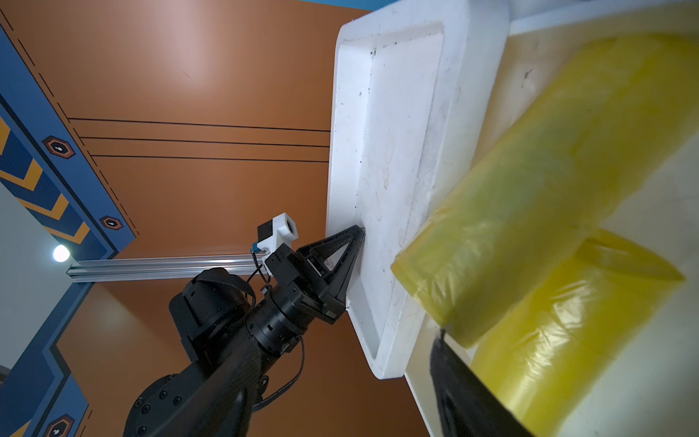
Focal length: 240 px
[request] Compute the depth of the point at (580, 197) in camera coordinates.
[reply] 85 millimeters.
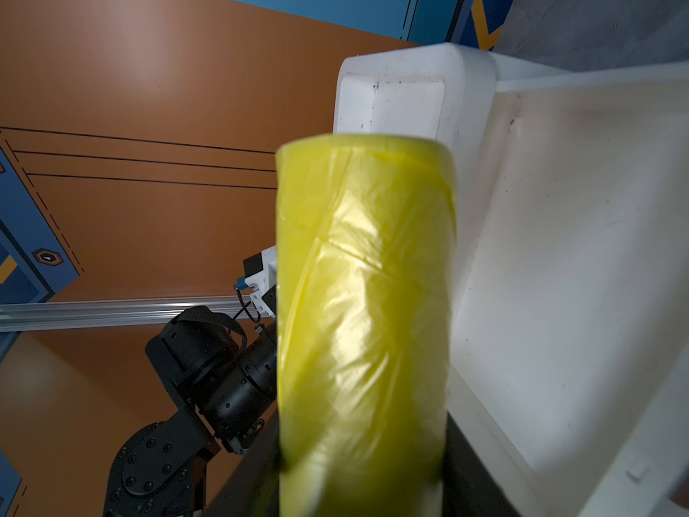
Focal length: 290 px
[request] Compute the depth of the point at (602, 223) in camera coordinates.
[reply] 160 millimeters.
